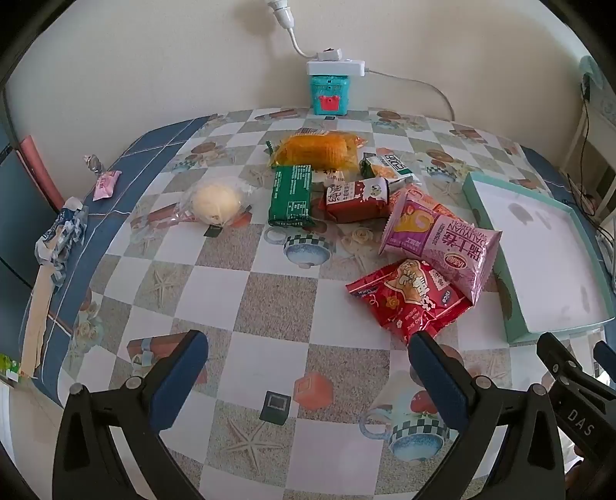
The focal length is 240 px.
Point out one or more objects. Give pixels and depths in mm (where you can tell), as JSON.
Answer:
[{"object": "red-and-white carton", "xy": [355, 198], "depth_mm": 230}, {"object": "crumpled wrapper", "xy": [62, 234]}, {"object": "red packet", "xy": [407, 298], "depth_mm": 160}, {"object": "orange wrapped cake", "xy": [318, 150], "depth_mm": 257}, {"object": "green bar", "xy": [291, 194], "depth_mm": 243}, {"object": "pink packet", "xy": [442, 239], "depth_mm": 163}]

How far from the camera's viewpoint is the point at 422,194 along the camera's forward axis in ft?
0.750

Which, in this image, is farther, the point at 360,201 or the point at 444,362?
the point at 360,201

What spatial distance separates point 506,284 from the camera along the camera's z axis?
17.5 centimetres

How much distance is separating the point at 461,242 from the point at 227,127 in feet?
1.638

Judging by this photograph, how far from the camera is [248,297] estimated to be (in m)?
0.212

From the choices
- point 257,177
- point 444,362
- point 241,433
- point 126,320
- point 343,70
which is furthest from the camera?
point 343,70

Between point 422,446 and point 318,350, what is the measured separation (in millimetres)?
122

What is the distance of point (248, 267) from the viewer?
0.759ft

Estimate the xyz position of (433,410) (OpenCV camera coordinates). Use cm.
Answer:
(10.1, 11.7, 14.2)

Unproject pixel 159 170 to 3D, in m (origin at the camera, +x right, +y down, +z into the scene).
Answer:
(-0.285, -0.181, 0.367)

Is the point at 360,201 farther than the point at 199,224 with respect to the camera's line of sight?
No

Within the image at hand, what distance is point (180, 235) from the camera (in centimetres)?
26.4

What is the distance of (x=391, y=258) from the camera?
0.741 ft

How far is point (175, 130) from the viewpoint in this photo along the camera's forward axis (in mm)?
488

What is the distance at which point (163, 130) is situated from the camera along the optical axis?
51.0 centimetres

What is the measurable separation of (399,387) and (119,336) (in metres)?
0.282

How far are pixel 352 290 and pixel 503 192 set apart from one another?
12.16 inches
